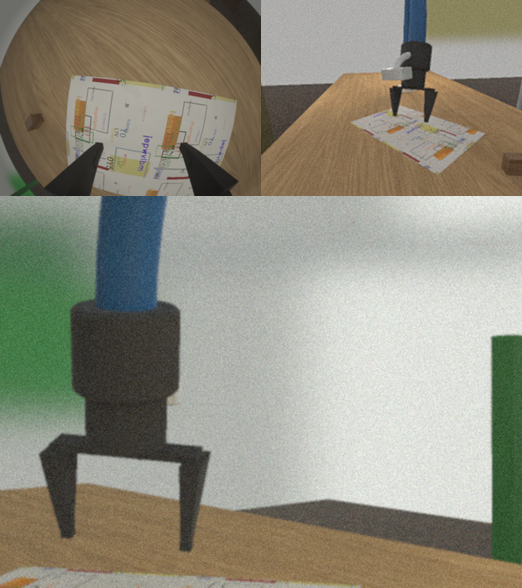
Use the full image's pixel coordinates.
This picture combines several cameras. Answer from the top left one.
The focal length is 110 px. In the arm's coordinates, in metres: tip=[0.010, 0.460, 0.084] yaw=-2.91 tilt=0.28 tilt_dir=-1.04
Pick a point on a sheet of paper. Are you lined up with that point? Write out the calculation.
Sheet of paper: at (144, 133)
Spot straight below the gripper: (143, 135)
Error right in the image ≈ 0.002 m
Error up in the image ≈ 0.005 m
Image right, in the arm's axes = (cos(yaw), sin(yaw)) = (cos(-2.91), sin(-2.91)) = (-0.973, -0.230)
Image up, in the arm's axes = (-sin(yaw), cos(yaw)) = (0.230, -0.973)
Move = error right × image right + error up × image up = 0.002 × (-0.973, -0.230) + 0.005 × (0.230, -0.973) = (-0.001, -0.005) m
Target = tip + move = (0.010, 0.460) + (-0.001, -0.005) = (0.009, 0.455) m
Length of the move = √((-0.001)² + (-0.005)²) = 0.005 m
Lined up (within 0.02 m)? 0.005 < 0.02, so yes
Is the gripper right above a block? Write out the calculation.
Block: at (34, 121)
Spot straight below the gripper: (143, 135)
Error right in the image ≈ -0.202 m
Error up in the image ≈ 0.003 m
Image right, in the arm's axes = (cos(yaw), sin(yaw)) = (cos(-2.91), sin(-2.91)) = (-0.973, -0.230)
Image up, in the arm's axes = (-sin(yaw), cos(yaw)) = (0.230, -0.973)
Move = error right × image right + error up × image up = -0.202 × (-0.973, -0.230) + 0.003 × (0.230, -0.973) = (0.197, 0.044) m
Target = tip + move = (0.010, 0.460) + (0.197, 0.044) = (0.207, 0.504) m
Length of the move = √(0.197² + 0.044²) = 0.202 m
Lined up (within 0.02 m)? 0.202 ≥ 0.02, so no
